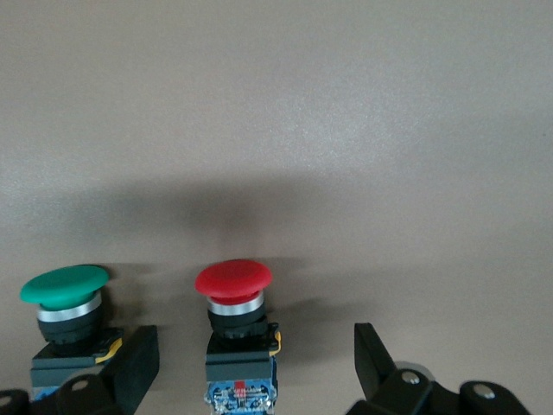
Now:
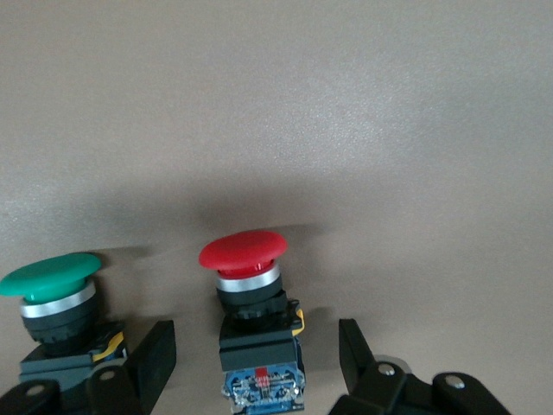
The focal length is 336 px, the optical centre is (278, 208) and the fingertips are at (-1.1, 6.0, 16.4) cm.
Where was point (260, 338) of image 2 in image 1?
[241, 356]
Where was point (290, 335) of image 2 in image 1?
[268, 355]
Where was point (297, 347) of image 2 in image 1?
[273, 365]
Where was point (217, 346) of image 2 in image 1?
[204, 357]
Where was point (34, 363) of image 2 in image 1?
[44, 361]
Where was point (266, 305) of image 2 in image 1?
[249, 328]
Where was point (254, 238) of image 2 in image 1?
[244, 269]
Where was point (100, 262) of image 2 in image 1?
[108, 275]
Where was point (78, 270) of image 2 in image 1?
[88, 284]
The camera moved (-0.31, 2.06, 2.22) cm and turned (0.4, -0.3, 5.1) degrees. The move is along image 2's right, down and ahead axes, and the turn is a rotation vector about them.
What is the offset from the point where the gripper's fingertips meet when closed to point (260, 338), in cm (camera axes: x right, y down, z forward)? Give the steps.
Same point in image 1: (241, 356)
Lens distortion: small
Without the rotation = (241, 356) rotated by (-0.4, 0.3, -5.1) degrees = (256, 361)
Disparity in y = 361 - 338 = 23 px
Pixels from centre = 361 - 208 = 153 px
Depth = (focal length * move down - pixels from centre * move ahead) / disparity = (336 * 2.06 - 153 * 2.22) / 23 = (692.16 - 339.66) / 23 = 352.5 / 23 = 15.3 cm
Right of the camera = (x - centre x) * depth / focal length = (260 - 278) * 15.3 / 336 = -0.8 cm
Down from the camera = (y - centre y) * depth / focal length = (338 - 208) * 15.3 / 336 = 5.9 cm
Offset = (right, down, depth) - fingertips = (-0.8, 5.9, 15.3) - (-1.1, 6.0, 16.4) = (0.3, -0.1, -1.1) cm
Between the fingers? yes
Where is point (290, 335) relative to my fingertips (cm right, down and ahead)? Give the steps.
Same point in image 1: (268, 355)
Lens distortion: small
Without the rotation = (268, 355) rotated by (-0.4, 0.3, -5.1) degrees = (283, 358)
Disparity in y = 358 - 335 = 23 px
Pixels from centre = 358 - 208 = 150 px
Depth = (focal length * move down - pixels from centre * move ahead) / disparity = (336 * 2.06 - 150 * 2.22) / 23 = (692.16 - 333) / 23 = 359.16 / 23 = 15.6 cm
Right of the camera = (x - centre x) * depth / focal length = (290 - 278) * 15.6 / 336 = 0.6 cm
Down from the camera = (y - centre y) * depth / focal length = (335 - 208) * 15.6 / 336 = 5.9 cm
Offset = (right, down, depth) - fingertips = (0.6, 5.9, 15.6) - (-1.1, 6.0, 16.4) = (1.7, -0.1, -0.8) cm
Between the fingers? yes
